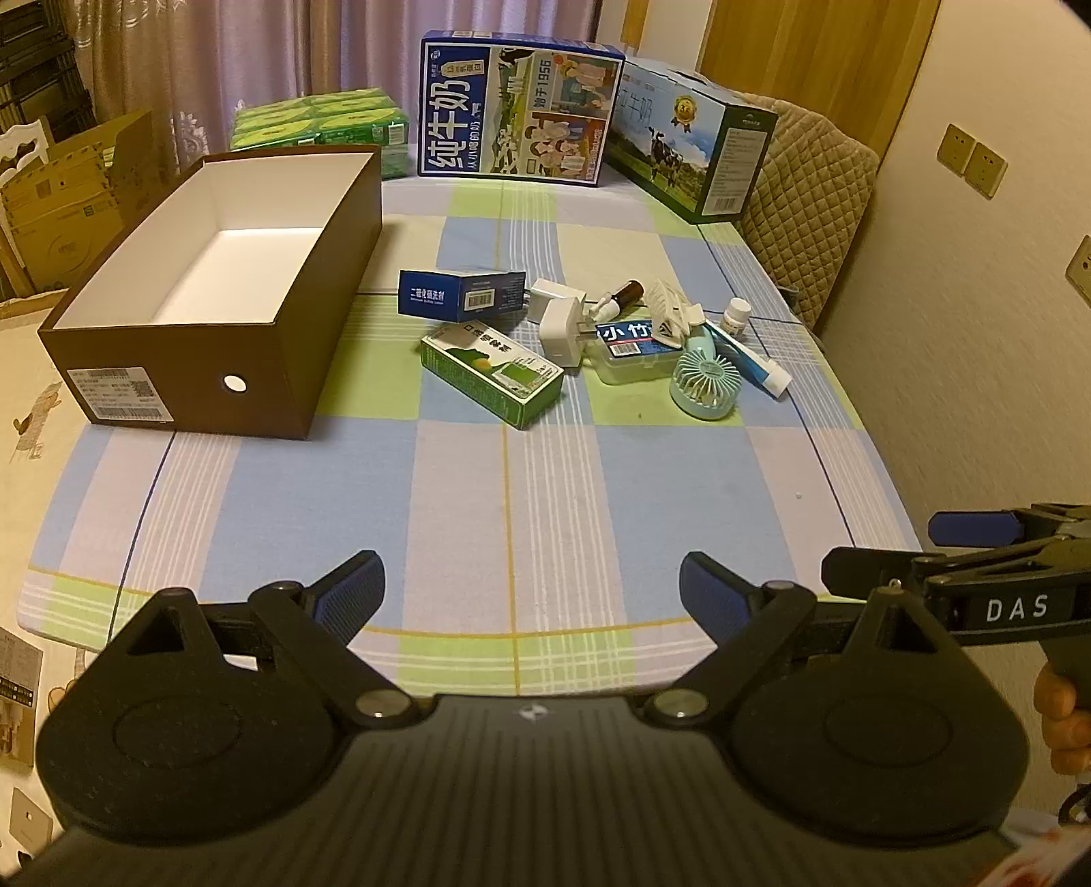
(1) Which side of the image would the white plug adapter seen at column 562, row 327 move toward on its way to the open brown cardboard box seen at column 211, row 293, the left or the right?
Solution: left
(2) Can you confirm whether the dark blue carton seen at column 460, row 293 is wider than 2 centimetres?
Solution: yes
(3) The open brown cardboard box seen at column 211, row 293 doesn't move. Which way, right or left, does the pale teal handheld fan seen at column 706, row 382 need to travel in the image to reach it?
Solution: left
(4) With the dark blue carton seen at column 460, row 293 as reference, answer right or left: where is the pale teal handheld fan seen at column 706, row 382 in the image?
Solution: right
